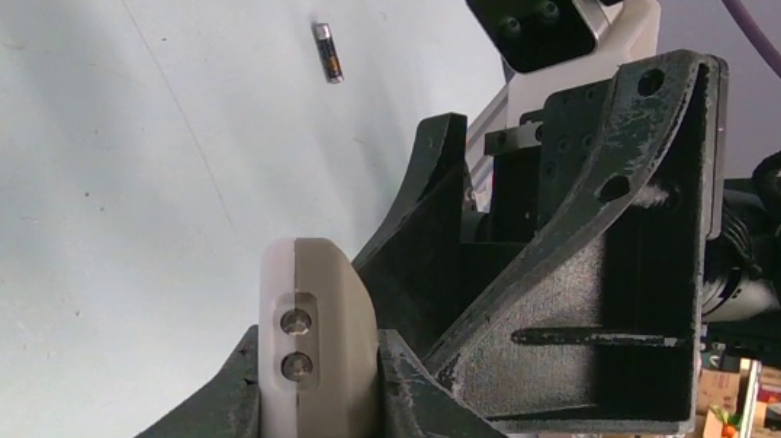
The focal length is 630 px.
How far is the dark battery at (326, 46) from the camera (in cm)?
44.1
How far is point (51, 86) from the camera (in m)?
0.30
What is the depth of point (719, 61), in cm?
16.2
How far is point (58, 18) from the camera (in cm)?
29.8
